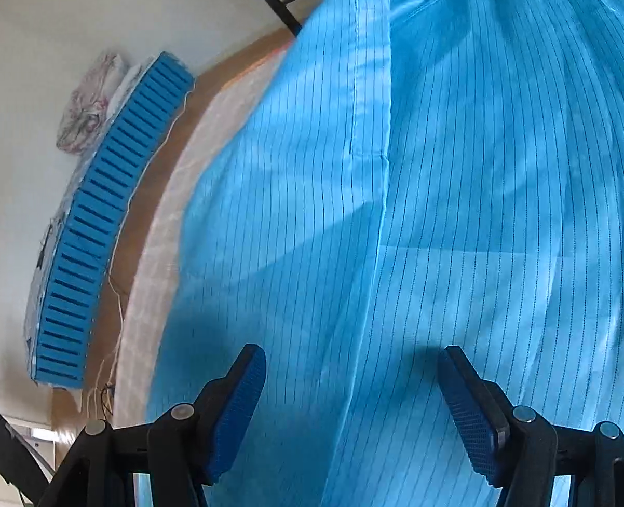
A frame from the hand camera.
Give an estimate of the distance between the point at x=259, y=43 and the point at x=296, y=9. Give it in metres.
0.254

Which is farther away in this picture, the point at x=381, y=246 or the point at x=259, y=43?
point at x=259, y=43

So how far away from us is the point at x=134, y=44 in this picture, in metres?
1.333

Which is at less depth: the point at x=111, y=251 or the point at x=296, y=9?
point at x=296, y=9

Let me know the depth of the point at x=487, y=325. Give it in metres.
0.099

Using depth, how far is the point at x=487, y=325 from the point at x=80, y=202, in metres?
1.586

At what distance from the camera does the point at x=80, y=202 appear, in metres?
1.176

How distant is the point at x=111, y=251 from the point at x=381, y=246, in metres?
1.534

